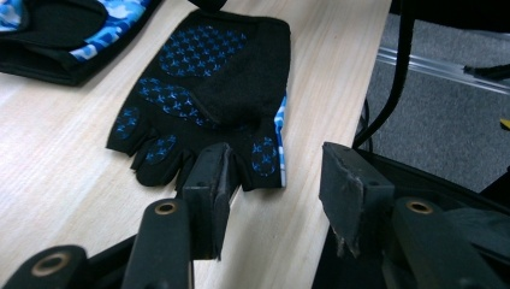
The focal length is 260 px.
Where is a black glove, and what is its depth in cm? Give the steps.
Position in the image: (206, 99)
Edge pixels: (128, 96), (285, 102)
Apparent size = sqrt((285 - 128)^2 + (102 - 96)^2) = 157 px
Physical size ≈ 8.4 cm
Depth = focal length * physical size / apparent size = 260 * 8.4 / 157 = 13.9 cm
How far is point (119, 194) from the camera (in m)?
0.124
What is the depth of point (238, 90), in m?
0.137
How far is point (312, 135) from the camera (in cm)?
14.1
